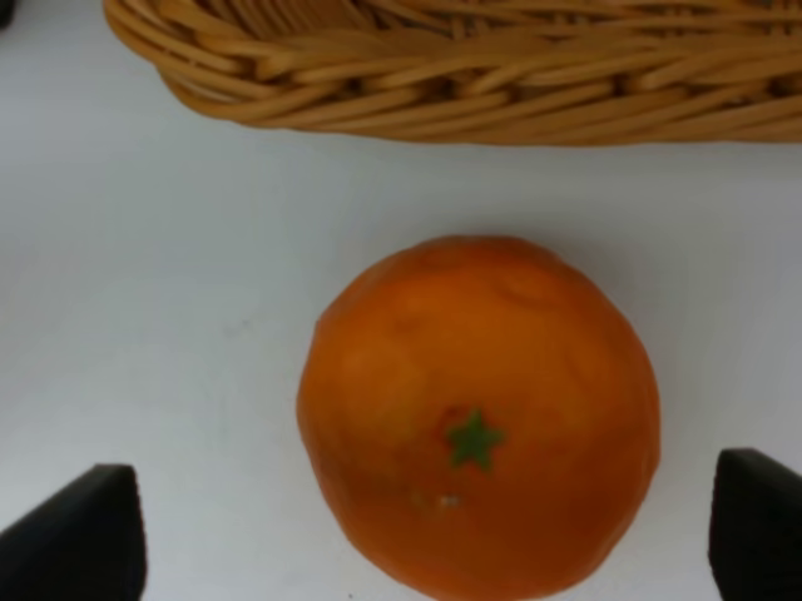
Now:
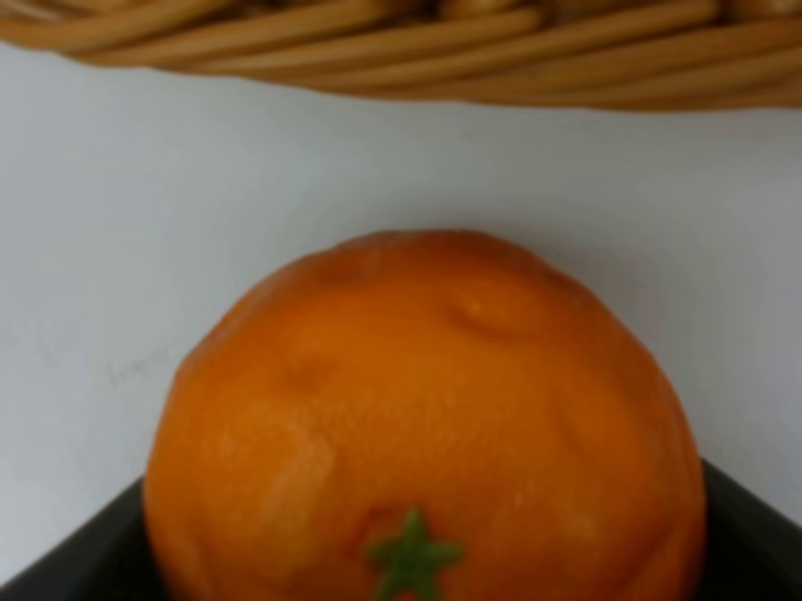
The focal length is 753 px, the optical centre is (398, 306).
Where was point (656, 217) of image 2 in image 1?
[612, 209]
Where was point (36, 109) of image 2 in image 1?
[158, 141]
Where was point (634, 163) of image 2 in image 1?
[596, 170]
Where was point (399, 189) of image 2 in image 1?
[422, 194]
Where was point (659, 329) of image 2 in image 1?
[615, 292]
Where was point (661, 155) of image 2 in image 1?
[615, 164]
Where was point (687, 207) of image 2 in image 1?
[635, 201]
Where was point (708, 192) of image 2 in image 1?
[651, 190]
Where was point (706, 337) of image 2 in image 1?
[649, 297]
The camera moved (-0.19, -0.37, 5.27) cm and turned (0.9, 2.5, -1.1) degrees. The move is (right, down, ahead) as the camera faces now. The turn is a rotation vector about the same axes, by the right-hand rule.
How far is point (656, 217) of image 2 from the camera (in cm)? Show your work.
In image 1: (612, 209)
Lens distortion: small
With the camera's turn undone = (612, 209) rotated by (-0.9, -2.5, 1.1) degrees = (578, 226)
Shift in x = 578 − 656 = -78 px
Pixels from centre = 578 − 398 = 180 px
Depth = (focal length × move right − pixels from centre × move ahead) / shift = (753 × (-0.19) − 180 × 5.27) / (-78) = (-143.07 − 948.6) / (-78) = -1091.67 / (-78) = 14.0 cm
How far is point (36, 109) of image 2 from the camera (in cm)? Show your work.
In image 1: (158, 141)
Lens distortion: small
With the camera's turn undone = (158, 141) rotated by (-0.9, -2.5, 1.1) degrees = (125, 146)
Shift in x = 125 − 36 = 89 px
Pixels from centre = 125 − 398 = -273 px
Depth = (focal length × move right − pixels from centre × move ahead) / shift = (753 × (-0.19) − (-273) × 5.27) / 89 = (-143.07 − (-1438.71)) / 89 = 1295.64 / 89 = 14.6 cm
